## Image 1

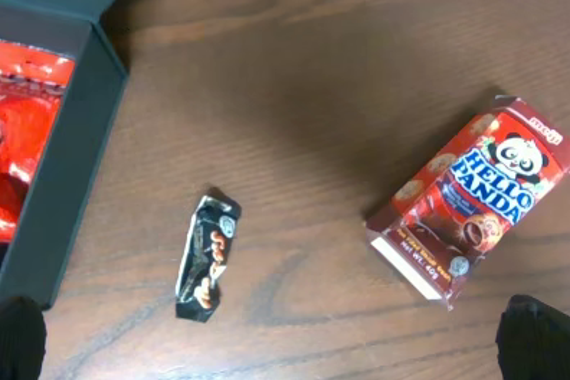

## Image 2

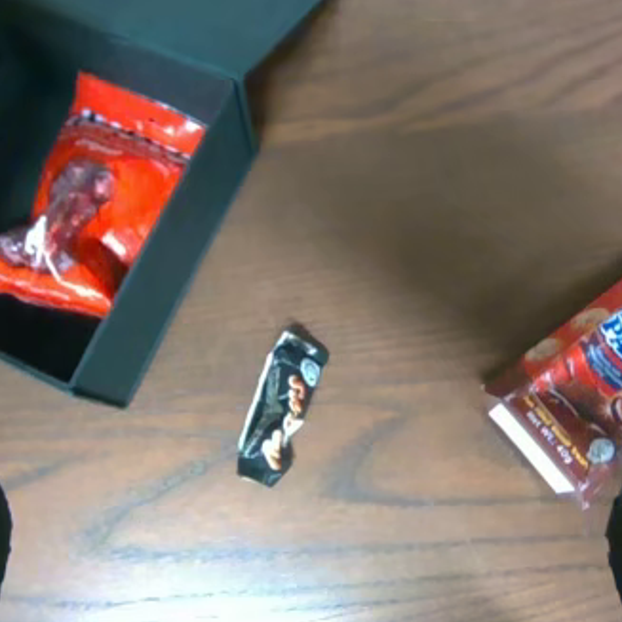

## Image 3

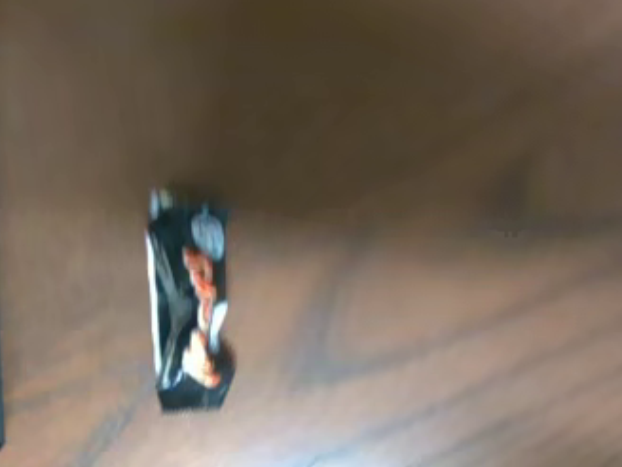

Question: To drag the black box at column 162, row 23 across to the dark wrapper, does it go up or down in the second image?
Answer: down

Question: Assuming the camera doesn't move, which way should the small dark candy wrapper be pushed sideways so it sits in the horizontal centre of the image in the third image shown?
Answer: right

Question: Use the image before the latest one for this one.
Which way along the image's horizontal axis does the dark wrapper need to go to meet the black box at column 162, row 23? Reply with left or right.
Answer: left

